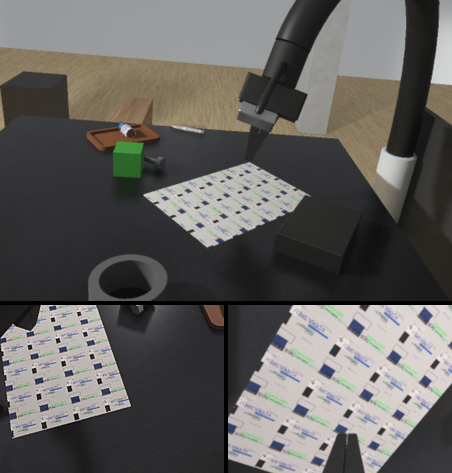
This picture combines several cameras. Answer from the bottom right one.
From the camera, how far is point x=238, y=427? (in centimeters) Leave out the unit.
22.0

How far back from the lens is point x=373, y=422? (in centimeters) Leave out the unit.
23.7

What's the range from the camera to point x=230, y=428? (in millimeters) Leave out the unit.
220

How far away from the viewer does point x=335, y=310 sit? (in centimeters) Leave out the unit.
18.4

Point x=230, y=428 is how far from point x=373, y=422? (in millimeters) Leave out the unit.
167

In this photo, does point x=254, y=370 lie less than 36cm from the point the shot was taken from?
yes

